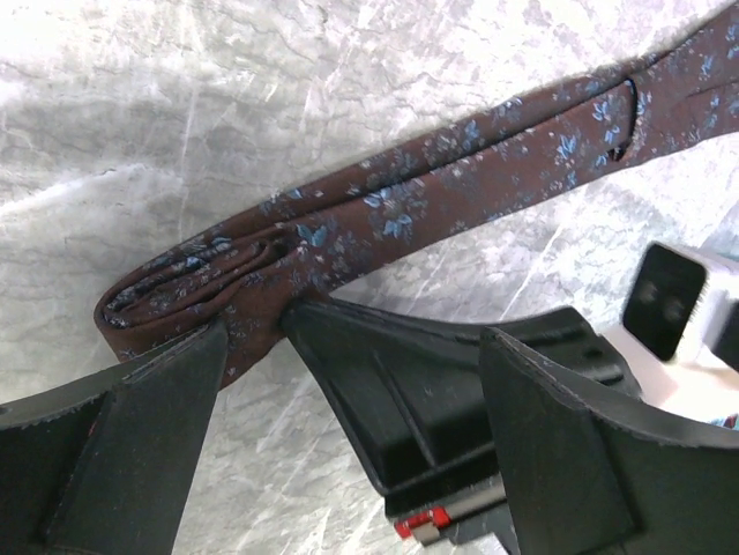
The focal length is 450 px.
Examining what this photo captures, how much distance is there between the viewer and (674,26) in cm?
27.9

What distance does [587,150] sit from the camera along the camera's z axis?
24.7cm

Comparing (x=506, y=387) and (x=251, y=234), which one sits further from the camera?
(x=251, y=234)

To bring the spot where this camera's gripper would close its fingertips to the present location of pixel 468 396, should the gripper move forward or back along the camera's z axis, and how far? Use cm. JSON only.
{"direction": "forward", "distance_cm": 2.1}

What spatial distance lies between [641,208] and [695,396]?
21.9cm

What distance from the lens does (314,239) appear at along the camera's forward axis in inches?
6.77

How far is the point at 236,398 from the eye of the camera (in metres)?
0.19

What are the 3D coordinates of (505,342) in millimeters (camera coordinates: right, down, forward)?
(38, 17, 125)

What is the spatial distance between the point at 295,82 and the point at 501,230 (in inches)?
5.64

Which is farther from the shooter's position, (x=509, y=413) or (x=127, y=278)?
(x=127, y=278)

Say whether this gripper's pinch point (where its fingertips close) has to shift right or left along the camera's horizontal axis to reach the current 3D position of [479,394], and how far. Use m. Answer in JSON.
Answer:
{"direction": "right", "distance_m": 0.048}

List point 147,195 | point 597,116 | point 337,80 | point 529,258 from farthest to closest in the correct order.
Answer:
point 529,258 > point 597,116 > point 337,80 > point 147,195

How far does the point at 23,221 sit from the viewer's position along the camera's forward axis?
128 mm

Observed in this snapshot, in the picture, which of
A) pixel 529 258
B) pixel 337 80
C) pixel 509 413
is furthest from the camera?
pixel 529 258

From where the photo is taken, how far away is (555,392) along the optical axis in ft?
0.30

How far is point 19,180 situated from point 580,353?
0.610ft

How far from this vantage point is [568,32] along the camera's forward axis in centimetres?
22.8

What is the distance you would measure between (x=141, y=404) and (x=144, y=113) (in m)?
0.09

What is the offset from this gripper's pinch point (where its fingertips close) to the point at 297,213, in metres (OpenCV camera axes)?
(-0.021, -0.043, 0.023)

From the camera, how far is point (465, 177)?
0.672 ft

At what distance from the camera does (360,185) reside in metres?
0.18

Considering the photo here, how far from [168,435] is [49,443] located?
0.137 ft

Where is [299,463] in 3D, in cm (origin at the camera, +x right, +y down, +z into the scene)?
(-3.4, 9.1, 22.5)

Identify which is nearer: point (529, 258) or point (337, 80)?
point (337, 80)

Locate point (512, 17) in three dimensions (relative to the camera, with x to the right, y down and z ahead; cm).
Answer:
(6.6, -11.9, 20.3)

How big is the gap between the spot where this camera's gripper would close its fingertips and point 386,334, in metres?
0.02

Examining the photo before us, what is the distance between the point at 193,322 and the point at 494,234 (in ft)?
0.55
